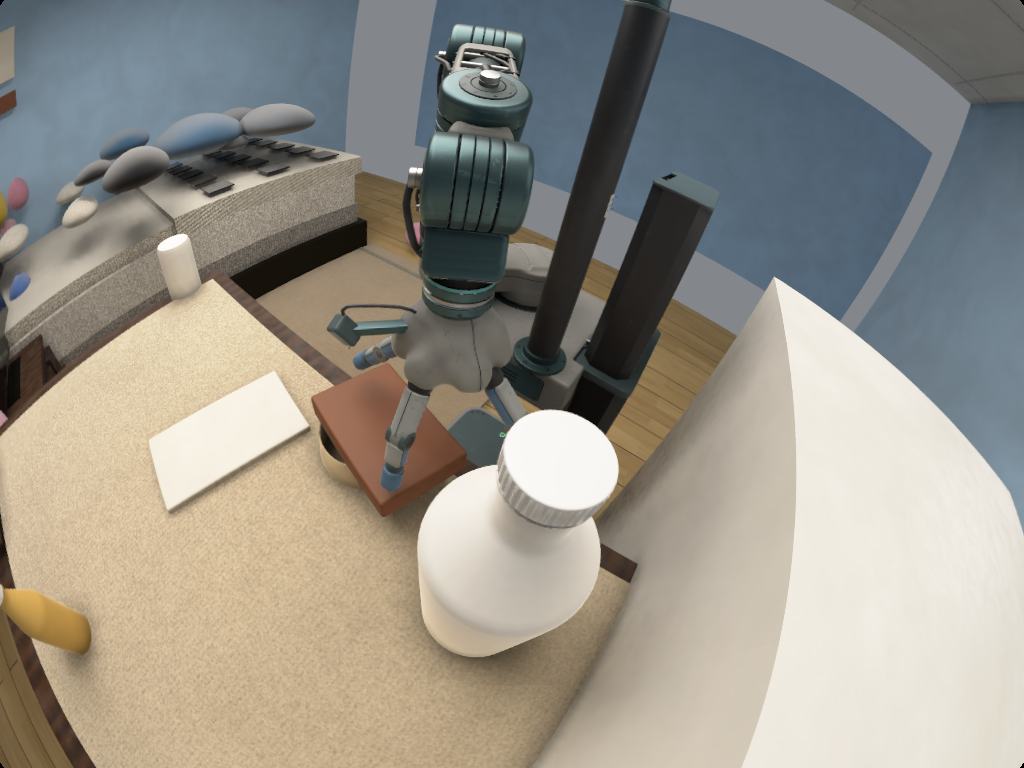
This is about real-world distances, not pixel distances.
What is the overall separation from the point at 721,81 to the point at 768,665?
15.708ft

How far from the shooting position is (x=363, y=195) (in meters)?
3.34

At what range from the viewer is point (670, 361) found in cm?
233.4

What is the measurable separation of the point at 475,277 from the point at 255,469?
0.41m

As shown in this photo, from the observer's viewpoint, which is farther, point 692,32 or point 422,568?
point 692,32

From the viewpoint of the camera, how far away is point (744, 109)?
282.9 cm

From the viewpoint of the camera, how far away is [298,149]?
2067 mm

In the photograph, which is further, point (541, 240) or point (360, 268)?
point (541, 240)

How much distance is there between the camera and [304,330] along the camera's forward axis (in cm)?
185.3

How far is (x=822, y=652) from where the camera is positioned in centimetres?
12.7

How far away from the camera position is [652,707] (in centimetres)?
19.3

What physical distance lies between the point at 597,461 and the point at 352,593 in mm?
361

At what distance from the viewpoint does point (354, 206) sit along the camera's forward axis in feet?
7.62

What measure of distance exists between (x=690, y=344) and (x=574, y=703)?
8.570 feet

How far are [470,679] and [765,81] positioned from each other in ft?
16.16

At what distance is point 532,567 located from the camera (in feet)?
0.58

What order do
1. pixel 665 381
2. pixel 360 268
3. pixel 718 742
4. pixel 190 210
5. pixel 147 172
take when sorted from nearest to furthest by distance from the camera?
pixel 718 742, pixel 147 172, pixel 190 210, pixel 665 381, pixel 360 268

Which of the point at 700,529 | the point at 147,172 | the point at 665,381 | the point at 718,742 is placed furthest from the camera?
the point at 665,381

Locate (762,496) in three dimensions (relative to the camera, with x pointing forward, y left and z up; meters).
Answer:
(0.255, -0.202, -0.091)

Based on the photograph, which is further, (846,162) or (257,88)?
(846,162)

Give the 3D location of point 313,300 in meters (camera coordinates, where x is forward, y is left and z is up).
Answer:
(2.039, 1.181, 0.497)

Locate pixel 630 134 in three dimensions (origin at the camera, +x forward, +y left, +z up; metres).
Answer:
(0.356, -0.134, 0.282)

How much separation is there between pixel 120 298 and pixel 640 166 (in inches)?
192.56
